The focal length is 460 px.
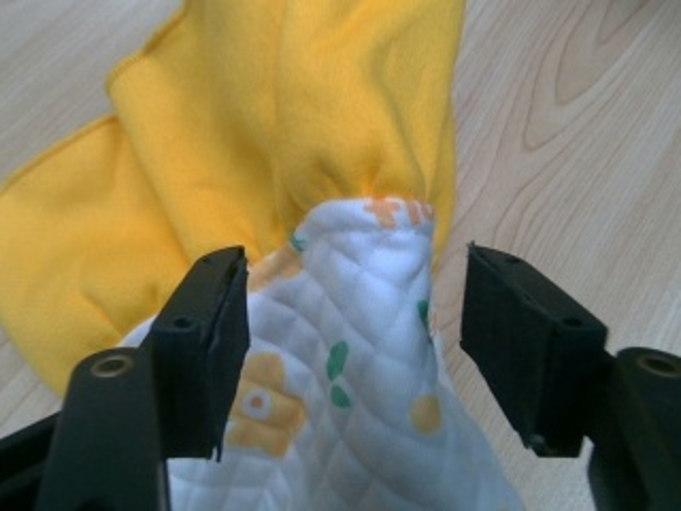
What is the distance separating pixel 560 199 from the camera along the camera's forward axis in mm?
190

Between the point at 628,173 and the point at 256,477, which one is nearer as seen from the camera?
the point at 256,477

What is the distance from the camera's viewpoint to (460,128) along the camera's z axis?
7.70 inches

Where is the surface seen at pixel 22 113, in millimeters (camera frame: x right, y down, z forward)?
(-132, -59, 181)

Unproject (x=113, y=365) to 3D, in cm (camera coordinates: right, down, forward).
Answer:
(-3.2, 1.6, 6.3)

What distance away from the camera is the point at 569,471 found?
0.161 meters

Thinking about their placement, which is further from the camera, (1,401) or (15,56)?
(15,56)

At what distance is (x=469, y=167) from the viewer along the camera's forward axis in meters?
0.191

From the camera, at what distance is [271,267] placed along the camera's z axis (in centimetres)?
10.4

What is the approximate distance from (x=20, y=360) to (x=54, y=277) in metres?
0.039

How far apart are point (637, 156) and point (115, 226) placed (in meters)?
0.206

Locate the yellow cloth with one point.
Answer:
(284, 128)

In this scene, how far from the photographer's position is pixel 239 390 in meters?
0.122

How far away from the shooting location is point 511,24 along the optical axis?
0.699ft

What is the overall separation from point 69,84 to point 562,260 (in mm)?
213

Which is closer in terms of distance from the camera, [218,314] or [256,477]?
[218,314]

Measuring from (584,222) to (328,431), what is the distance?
0.150 metres

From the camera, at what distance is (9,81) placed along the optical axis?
0.606 feet
